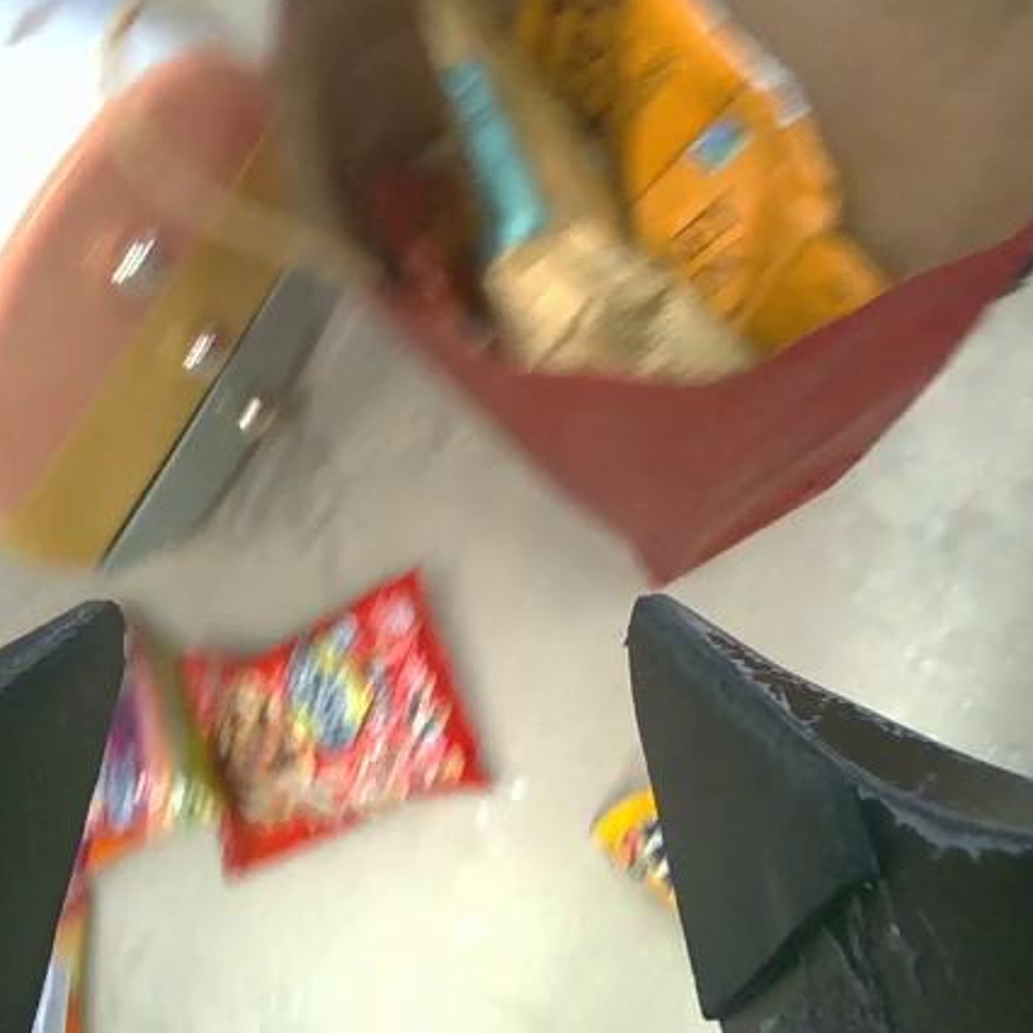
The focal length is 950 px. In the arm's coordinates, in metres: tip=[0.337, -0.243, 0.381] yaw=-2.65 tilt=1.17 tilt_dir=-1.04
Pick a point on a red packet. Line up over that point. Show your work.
Red packet: at (330, 718)
Going straight down, the gripper lands at: (477, 736)
Error right in the picture: about -0.071 m
Error up in the picture: about 0.009 m
Picture right, in the arm's axes = (cos(yaw), sin(yaw)) = (cos(-2.65), sin(-2.65)) = (-0.882, -0.472)
Picture up, in the arm's axes = (-sin(yaw), cos(yaw)) = (0.472, -0.882)
Move = error right * picture right + error up * picture up = -0.071 * (-0.882, -0.472) + 0.009 * (0.472, -0.882) = (0.067, 0.026) m
Goal = tip + move = (0.337, -0.243) + (0.067, 0.026) = (0.404, -0.217) m
Length of the move = sqrt(0.067^2 + 0.026^2) = 0.072 m
Already lined up (within 0.02 m)? 0.072 >= 0.02, so no
